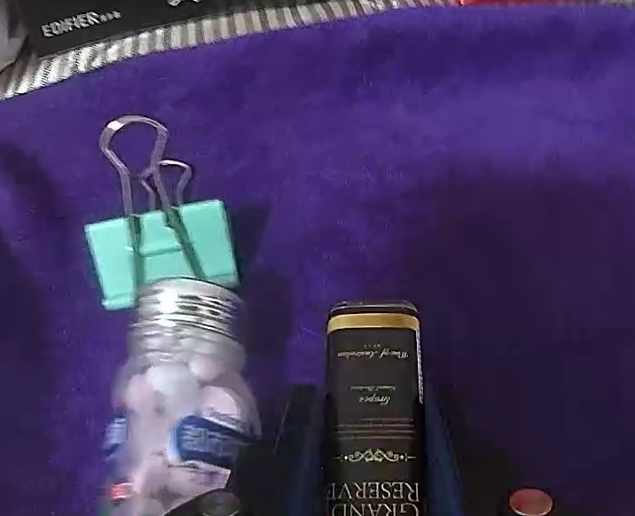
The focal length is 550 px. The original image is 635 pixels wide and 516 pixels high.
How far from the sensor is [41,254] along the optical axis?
0.159 meters

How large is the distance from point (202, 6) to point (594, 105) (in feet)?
0.605

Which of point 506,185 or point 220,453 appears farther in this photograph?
point 506,185

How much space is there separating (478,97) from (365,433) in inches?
5.57

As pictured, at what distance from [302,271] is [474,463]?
8.8cm

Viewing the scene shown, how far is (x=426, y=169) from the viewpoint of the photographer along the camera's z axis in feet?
0.603

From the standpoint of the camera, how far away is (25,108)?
164 millimetres

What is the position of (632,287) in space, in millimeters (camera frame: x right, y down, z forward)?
(102, 10, 156)

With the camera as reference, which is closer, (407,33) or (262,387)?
(262,387)

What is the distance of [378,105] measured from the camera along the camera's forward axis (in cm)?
19.4

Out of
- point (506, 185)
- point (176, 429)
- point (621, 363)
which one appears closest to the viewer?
point (176, 429)

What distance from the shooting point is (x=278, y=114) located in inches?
7.39

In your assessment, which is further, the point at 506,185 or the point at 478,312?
the point at 506,185

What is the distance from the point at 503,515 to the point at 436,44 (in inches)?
6.51

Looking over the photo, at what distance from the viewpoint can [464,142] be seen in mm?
190

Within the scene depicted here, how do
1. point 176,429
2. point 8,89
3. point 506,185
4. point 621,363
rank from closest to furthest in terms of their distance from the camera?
point 176,429 → point 621,363 → point 506,185 → point 8,89

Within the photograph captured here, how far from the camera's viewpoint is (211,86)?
17.8cm

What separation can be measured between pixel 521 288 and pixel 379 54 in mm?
96

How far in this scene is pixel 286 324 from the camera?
0.154 m

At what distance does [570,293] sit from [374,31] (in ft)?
0.368

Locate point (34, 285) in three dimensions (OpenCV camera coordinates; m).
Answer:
(-0.089, 0.008, 0.154)

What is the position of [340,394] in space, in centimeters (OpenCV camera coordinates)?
(0.5, 3.0, 11.9)

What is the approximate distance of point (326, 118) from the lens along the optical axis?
191 mm
